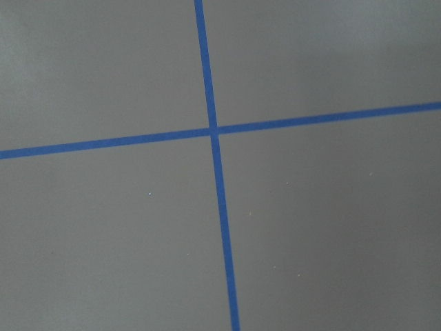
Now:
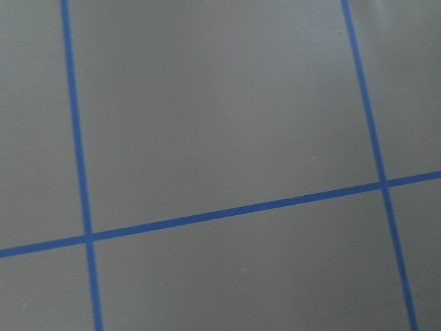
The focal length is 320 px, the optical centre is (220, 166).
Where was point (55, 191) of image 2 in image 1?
[181, 81]
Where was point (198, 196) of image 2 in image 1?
[325, 96]
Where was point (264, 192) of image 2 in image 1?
[393, 95]
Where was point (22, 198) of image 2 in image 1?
[147, 86]
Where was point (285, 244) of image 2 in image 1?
[412, 151]
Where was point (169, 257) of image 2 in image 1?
[293, 156]
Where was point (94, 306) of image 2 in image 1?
[217, 199]
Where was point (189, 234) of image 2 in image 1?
[315, 133]
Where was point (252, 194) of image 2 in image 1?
[381, 97]
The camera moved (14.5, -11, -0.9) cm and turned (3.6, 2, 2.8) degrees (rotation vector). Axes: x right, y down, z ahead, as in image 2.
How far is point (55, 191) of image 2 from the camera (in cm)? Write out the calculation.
Same point in image 1: (181, 81)
Lens distortion: small
Without the rotation = (181, 81) rotated by (-3.6, -2, -2.8) degrees = (167, 104)
Shift in x = 167 - 55 = 112 px
Pixels from centre = 167 - 220 = -53 px
Depth = (focal length * move right - pixels from centre * move ahead) / shift = (320 * 14.5 - (-53) * (-0.9)) / 112 = (4640 - 47.7) / 112 = 4592.3 / 112 = 41.0 cm
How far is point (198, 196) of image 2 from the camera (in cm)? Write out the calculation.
Same point in image 1: (325, 96)
Lens distortion: small
Without the rotation = (325, 96) rotated by (-3.6, -2, -2.8) degrees = (309, 113)
Shift in x = 309 - 198 = 111 px
Pixels from centre = 309 - 220 = 89 px
Depth = (focal length * move right - pixels from centre * move ahead) / shift = (320 * 14.5 - 89 * (-0.9)) / 111 = (4640 - (-80.1)) / 111 = 4720.1 / 111 = 42.5 cm
